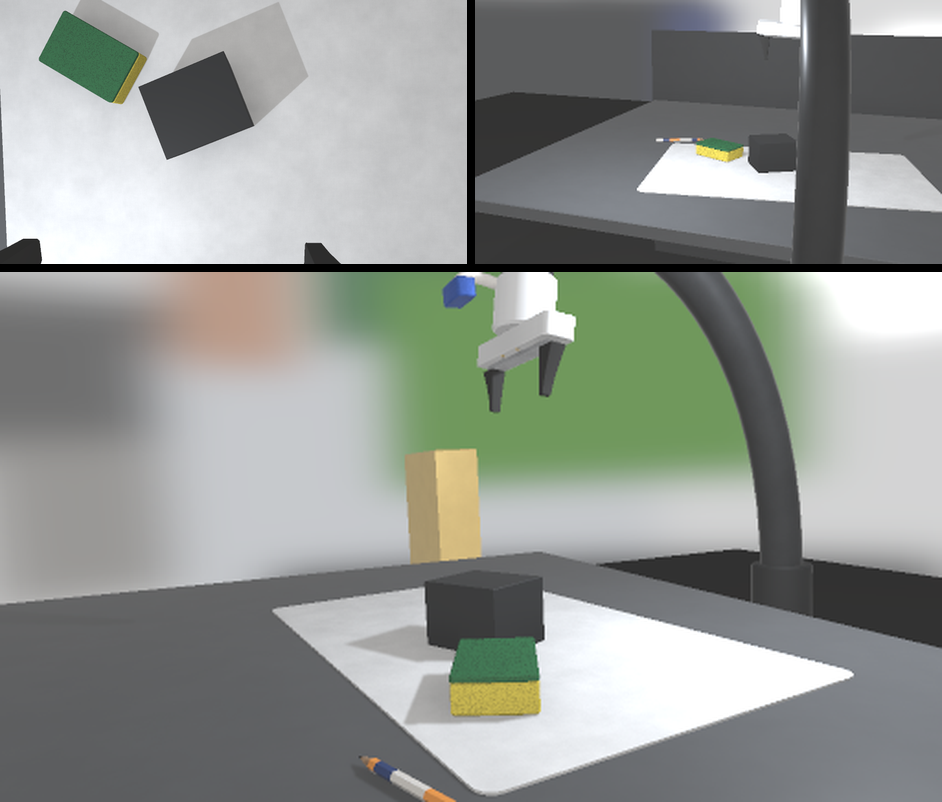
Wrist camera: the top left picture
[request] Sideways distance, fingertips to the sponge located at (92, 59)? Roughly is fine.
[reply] Should be 158 mm left.
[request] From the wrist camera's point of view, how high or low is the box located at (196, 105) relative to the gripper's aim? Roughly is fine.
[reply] I'd say 43 mm up.
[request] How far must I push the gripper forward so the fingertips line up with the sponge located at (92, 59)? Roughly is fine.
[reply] 262 mm in the pointing direction.
